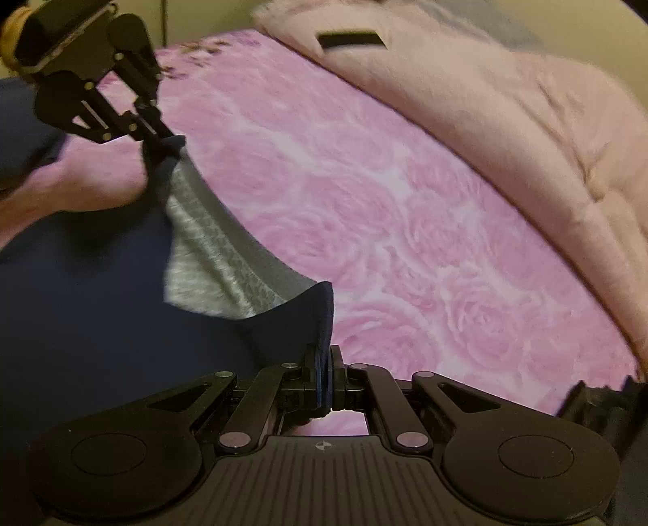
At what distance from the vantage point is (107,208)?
28.8 cm

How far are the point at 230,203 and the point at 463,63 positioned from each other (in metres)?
0.520

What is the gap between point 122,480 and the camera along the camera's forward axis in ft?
0.114

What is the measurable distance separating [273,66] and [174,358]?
0.581m

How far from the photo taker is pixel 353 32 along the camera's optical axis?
49.9 cm

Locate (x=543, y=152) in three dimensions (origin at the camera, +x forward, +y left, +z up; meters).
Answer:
(0.351, -0.372, 0.191)

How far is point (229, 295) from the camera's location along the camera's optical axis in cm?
25.7

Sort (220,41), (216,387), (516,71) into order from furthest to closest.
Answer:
1. (220,41)
2. (516,71)
3. (216,387)

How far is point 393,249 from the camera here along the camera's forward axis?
32.8 cm

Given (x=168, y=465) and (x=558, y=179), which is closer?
(x=168, y=465)

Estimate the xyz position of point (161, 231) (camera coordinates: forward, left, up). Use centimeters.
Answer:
(28.7, 16.4, 4.1)

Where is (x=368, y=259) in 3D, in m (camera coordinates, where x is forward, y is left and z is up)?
(0.315, -0.057, 0.011)

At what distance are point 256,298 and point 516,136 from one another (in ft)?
1.505

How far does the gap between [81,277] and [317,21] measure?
699 millimetres

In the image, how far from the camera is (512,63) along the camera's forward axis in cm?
43.3

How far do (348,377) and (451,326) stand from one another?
238mm

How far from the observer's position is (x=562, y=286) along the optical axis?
35.8cm

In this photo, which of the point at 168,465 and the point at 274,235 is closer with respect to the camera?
the point at 168,465

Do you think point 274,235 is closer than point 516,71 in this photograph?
Yes

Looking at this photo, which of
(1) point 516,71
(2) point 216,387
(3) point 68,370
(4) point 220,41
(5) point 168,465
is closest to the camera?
(5) point 168,465

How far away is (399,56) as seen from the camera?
443 mm

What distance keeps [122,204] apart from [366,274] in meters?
0.292

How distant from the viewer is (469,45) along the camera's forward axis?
452 millimetres
